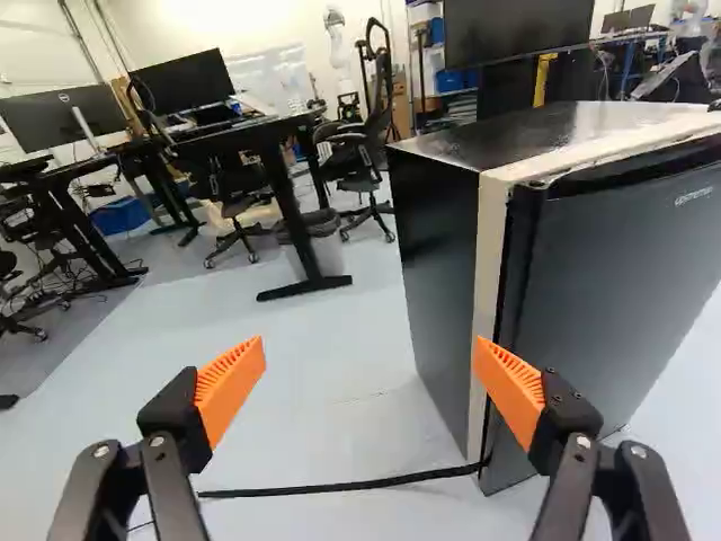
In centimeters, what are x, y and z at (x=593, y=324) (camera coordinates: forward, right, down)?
(39.2, 32.5, 6.0)

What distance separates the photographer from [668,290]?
40.8cm

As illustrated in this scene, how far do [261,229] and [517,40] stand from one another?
364.4 centimetres

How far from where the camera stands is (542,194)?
24.9 centimetres

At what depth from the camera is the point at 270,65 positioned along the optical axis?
3898 millimetres

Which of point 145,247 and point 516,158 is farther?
point 145,247

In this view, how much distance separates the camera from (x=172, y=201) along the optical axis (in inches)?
122.94

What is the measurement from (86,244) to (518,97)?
470.0 cm

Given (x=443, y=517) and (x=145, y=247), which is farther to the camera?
(x=145, y=247)

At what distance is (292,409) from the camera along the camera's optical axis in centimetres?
98.7

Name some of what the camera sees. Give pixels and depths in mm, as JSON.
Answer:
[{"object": "pale strip", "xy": [486, 282], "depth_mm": 375}]

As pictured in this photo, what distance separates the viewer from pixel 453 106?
14.440ft

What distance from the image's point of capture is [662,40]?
13.428ft

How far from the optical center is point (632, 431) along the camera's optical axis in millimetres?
731

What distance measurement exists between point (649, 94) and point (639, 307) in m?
5.492

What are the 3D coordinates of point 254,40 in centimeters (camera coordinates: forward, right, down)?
(381.0, -170.1, -352.1)

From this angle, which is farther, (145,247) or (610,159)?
(145,247)

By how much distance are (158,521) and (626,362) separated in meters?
0.699
